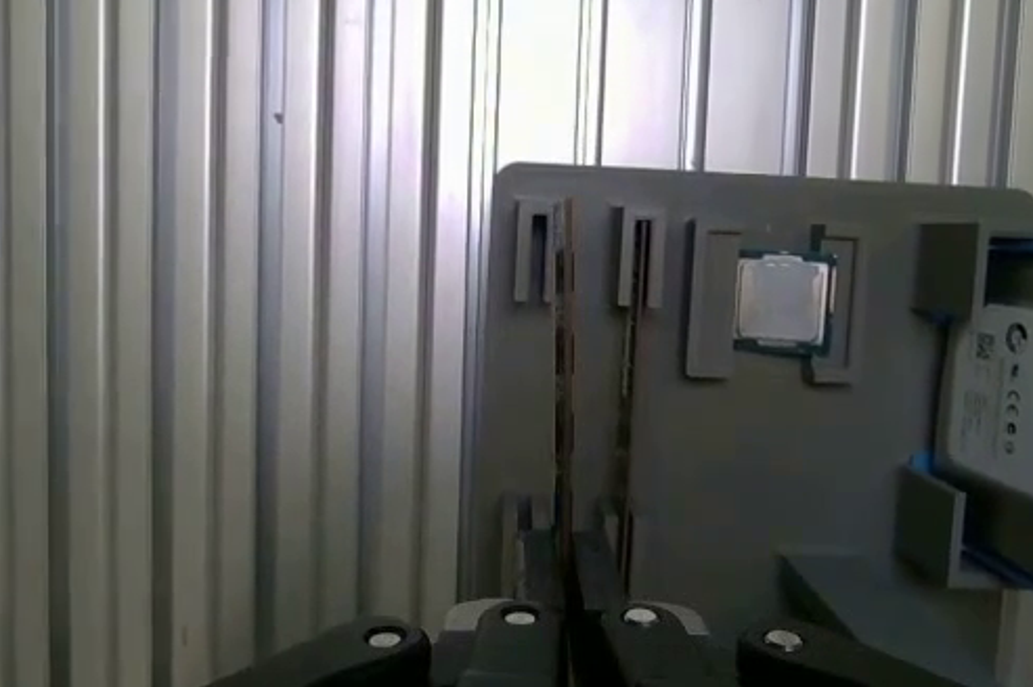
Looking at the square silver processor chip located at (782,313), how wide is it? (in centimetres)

It measures about 3.2 centimetres.

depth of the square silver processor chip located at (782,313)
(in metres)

About 0.299 metres from the camera.

